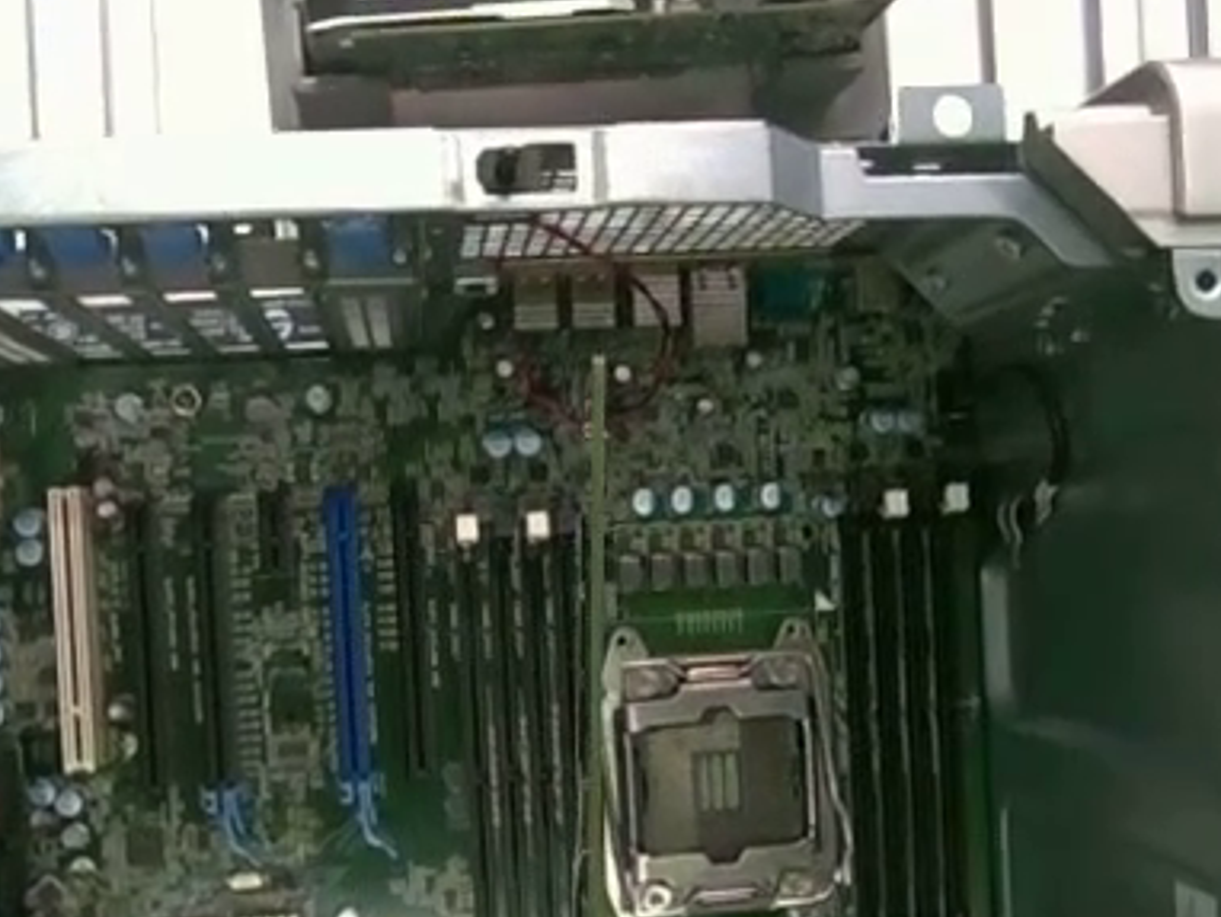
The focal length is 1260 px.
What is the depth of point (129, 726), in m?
0.391
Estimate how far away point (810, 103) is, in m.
0.420
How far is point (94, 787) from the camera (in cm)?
39.1
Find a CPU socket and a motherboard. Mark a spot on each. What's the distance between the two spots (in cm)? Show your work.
CPU socket: at (730, 822), depth ≈ 40.6 cm
Motherboard: at (522, 653), depth ≈ 40.1 cm
Gap in the image plane ≈ 8.7 cm
Depth gap = 40.6 - 40.1 = 0.5 cm
Straight-line distance = √(gap in the image plane² + depth gap²) = √(8.7² + 0.5²) = 8.7 cm
